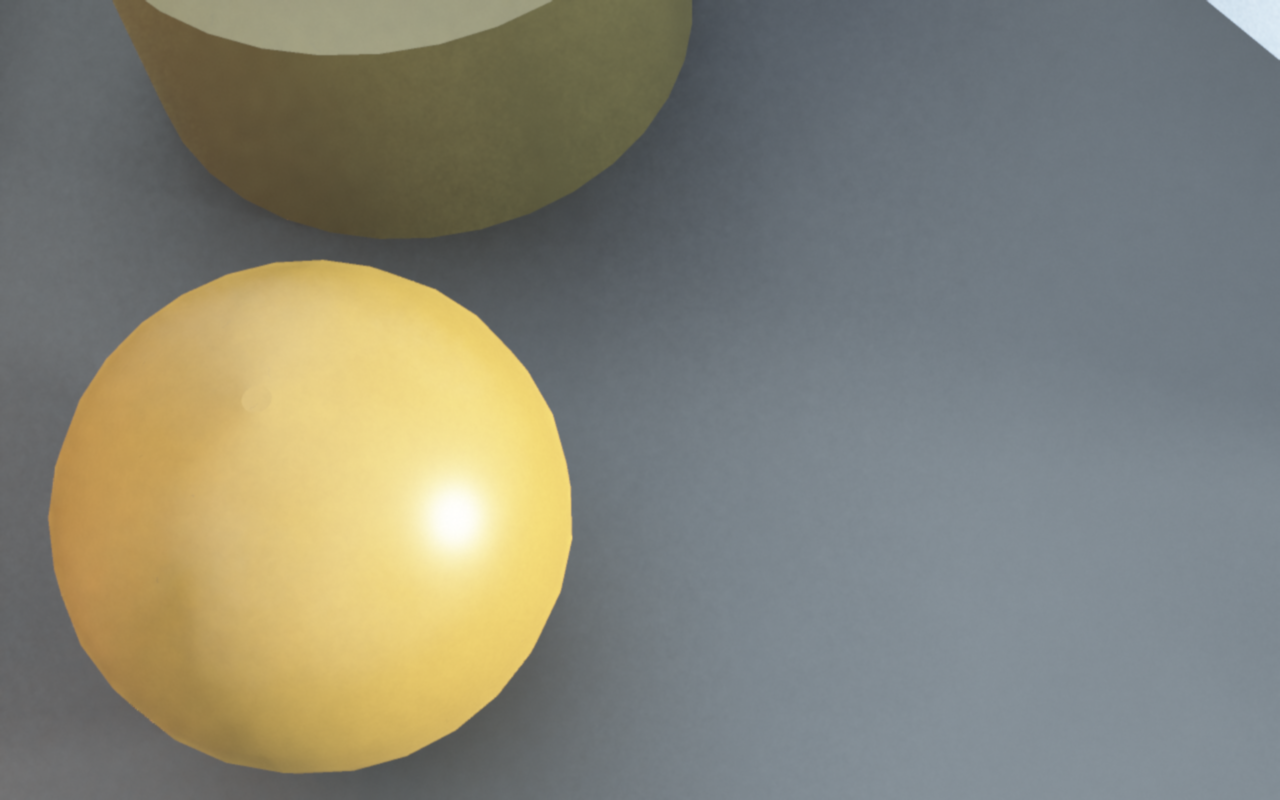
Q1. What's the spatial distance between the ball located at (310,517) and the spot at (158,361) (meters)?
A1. 0.028

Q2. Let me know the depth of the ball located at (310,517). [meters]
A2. 0.179

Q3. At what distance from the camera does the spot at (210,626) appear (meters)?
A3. 0.181

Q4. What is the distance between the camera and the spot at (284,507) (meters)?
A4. 0.179

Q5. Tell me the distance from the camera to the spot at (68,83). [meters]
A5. 0.288

